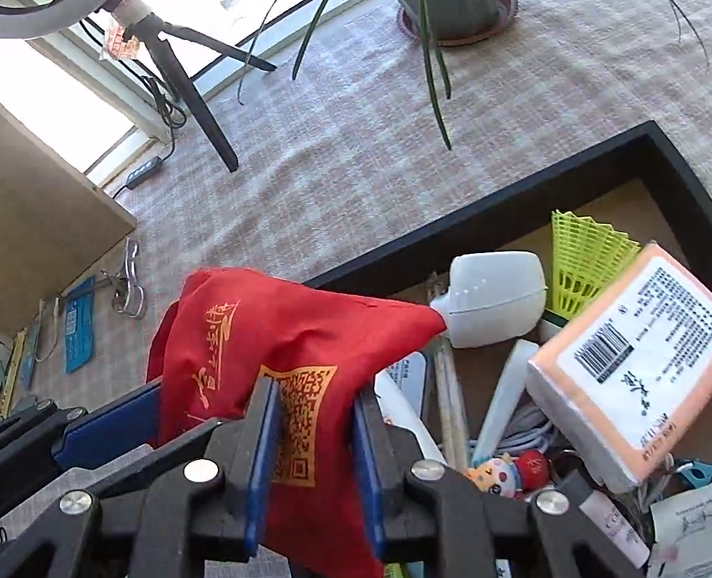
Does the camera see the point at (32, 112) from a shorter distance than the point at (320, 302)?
no

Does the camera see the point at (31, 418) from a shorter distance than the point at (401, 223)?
yes

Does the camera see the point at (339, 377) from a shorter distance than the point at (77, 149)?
yes

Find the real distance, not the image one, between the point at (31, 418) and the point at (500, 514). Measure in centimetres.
16.1 centimeters

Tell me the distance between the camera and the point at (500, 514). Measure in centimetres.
7.1 centimeters

